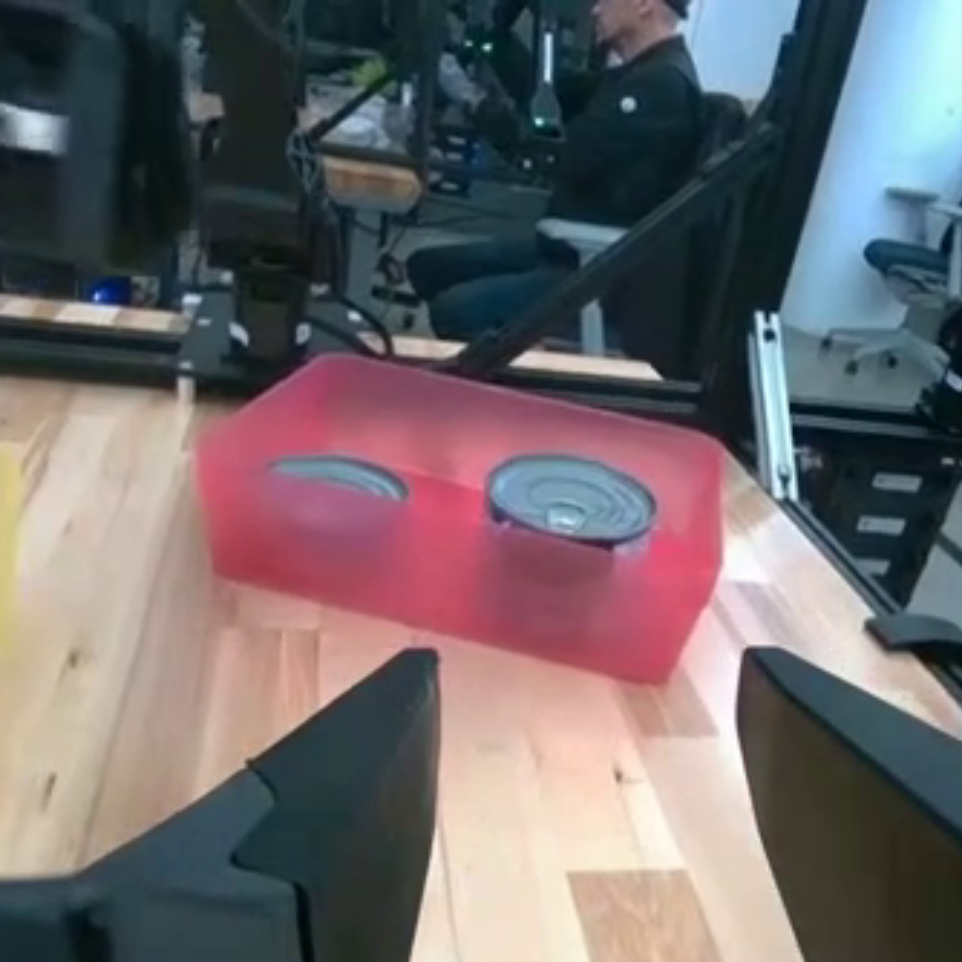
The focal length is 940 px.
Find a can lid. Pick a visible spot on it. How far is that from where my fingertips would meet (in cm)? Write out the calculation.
Where the fingertips would meet: pixel (605, 690), depth ~ 11.0 cm
Can lid: pixel (560, 493), depth ~ 45.9 cm
Ahead = object depth - fingertip depth = 45.9 - 11.0 = 34.9 cm
Right of the fingertips ~ 1.0 cm
Down from the fingertips ~ -3.5 cm
Total distance = sqrt(ahead**2 + right**2 + down**2) = sqrt(34.9**2 + 1.0**2 + (-3.5)**2) = 35.1 cm
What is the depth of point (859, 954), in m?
0.078
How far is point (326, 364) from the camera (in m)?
0.579
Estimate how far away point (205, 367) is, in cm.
66.6
